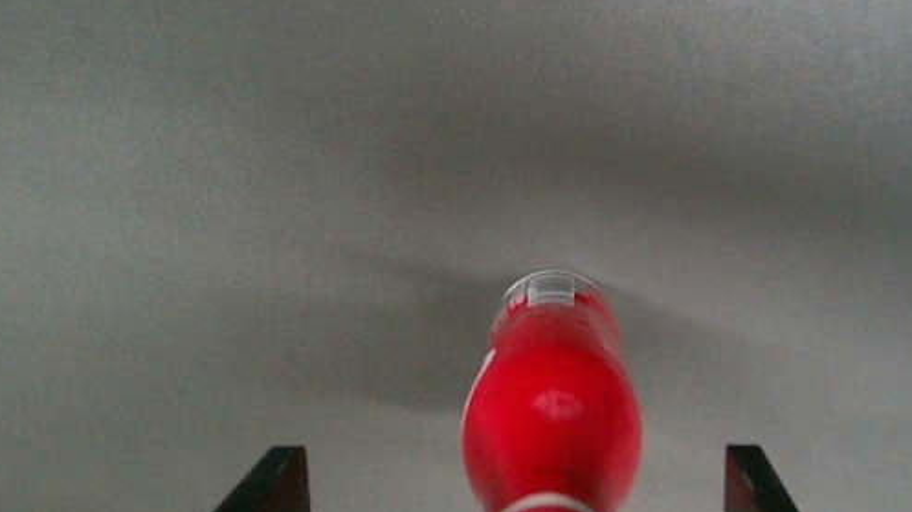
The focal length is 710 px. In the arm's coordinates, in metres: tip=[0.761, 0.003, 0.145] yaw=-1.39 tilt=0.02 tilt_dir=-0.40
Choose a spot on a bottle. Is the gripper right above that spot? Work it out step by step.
Bottle: pixel (551, 415)
Where the gripper would land: (511, 439)
Offset right in the picture ~ 0.010 m
Offset up in the picture ~ 0.003 m
Picture right, in the arm's axes = (cos(yaw), sin(yaw)) = (cos(-1.39), sin(-1.39)) = (0.180, -0.984)
Picture up, in the arm's axes = (-sin(yaw), cos(yaw)) = (0.984, 0.180)
Move = offset right * picture right + offset up * picture up = 0.010 * (0.180, -0.984) + 0.003 * (0.984, 0.180) = (0.005, -0.009) m
Goal = tip + move = (0.761, 0.003) + (0.005, -0.009) = (0.766, -0.006) m
Distance to move = sqrt(0.005**2 + (-0.009)**2) = 0.010 m
Lined up (within 0.02 m)? 0.010 < 0.02, so yes
